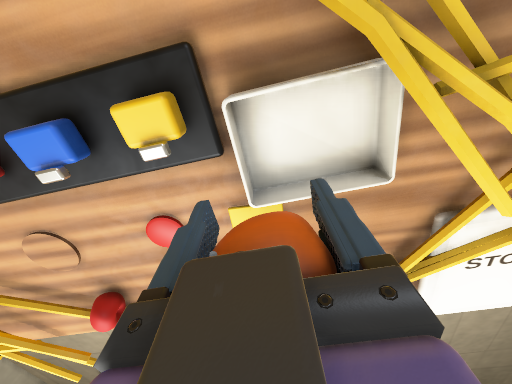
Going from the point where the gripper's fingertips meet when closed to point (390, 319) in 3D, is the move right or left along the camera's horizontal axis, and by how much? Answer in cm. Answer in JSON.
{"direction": "right", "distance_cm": 3.0}

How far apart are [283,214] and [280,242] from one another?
1.9 centimetres

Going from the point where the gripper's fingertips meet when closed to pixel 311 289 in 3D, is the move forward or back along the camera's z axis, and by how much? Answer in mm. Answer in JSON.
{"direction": "back", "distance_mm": 92}

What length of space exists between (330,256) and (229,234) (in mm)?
49

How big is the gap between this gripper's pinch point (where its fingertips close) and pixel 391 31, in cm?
17.6

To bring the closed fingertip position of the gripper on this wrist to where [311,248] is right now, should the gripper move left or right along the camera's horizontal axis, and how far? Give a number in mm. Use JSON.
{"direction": "right", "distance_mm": 20}

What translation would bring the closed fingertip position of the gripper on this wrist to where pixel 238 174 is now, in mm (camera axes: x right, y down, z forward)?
(-32, -38, 174)

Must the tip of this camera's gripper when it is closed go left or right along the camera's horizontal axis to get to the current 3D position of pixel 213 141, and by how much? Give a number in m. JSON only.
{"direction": "left", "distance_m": 0.062}

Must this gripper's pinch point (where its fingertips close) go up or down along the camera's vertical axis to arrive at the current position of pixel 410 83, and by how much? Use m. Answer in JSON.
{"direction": "up", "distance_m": 0.109}

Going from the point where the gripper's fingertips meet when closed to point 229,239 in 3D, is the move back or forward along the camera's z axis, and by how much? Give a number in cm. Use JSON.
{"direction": "back", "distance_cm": 6.1}

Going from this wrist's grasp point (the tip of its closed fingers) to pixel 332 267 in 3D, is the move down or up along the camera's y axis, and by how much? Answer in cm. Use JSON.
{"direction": "down", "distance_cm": 2.4}

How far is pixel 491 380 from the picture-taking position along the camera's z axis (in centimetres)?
278.4

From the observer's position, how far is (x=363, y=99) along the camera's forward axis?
27.3cm

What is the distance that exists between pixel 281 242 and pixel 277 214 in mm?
18

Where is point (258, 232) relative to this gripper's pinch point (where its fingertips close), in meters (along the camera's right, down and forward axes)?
(-0.003, 0.008, -0.065)

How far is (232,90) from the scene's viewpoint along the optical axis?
273mm

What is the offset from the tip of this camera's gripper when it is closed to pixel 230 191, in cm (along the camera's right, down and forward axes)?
(-4.7, -1.1, 18.9)

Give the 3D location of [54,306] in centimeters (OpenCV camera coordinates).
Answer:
(-44.0, 25.0, 45.9)

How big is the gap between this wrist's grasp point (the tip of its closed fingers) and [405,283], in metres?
0.106

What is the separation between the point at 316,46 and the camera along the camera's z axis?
25.0cm
